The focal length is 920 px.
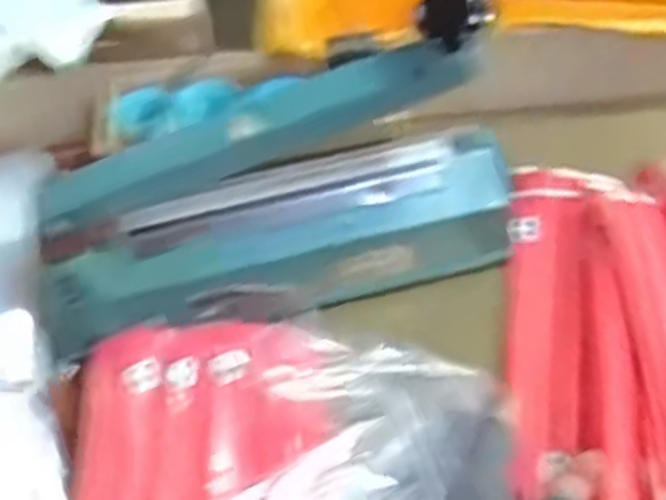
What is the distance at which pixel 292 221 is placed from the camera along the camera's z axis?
60.5 cm

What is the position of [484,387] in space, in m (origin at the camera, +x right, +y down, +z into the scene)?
(0.087, 0.079, 0.533)

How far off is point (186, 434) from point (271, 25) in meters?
0.312

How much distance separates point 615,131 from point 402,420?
0.295 metres

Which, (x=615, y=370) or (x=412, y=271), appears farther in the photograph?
(x=412, y=271)

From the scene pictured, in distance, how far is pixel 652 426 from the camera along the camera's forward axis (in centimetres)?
53.0

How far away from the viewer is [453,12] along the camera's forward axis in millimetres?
507

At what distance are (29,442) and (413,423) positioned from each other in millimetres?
218

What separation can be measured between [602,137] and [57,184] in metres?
0.388

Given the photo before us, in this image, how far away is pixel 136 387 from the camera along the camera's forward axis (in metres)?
0.537

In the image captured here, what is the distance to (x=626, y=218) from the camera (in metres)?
0.617

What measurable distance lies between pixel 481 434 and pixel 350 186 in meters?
0.185

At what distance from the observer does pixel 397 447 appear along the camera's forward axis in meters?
0.490

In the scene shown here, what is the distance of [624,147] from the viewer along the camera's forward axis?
2.212 feet

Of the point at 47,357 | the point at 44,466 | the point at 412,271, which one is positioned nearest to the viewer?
the point at 44,466

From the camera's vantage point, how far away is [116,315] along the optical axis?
591mm

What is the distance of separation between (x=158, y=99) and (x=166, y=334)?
184 mm

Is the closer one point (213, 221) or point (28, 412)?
point (28, 412)

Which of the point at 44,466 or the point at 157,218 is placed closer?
the point at 44,466

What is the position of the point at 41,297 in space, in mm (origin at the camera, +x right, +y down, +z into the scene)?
(-179, 29, 555)

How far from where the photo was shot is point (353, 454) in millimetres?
489

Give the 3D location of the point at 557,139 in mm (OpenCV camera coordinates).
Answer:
(165, -81, 695)

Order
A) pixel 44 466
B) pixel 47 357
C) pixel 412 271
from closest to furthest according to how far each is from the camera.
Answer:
pixel 44 466, pixel 47 357, pixel 412 271
